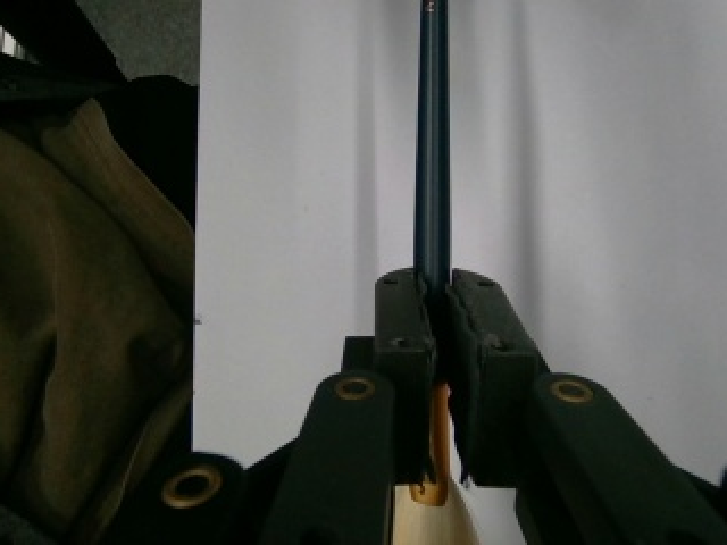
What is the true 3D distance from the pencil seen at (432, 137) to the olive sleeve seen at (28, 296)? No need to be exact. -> Roughly 0.24 meters.
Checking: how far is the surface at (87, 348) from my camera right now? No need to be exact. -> Roughly 0.25 meters.
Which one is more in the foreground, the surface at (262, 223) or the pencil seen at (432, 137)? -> The pencil seen at (432, 137).
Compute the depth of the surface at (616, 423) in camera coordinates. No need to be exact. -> Roughly 0.06 meters.
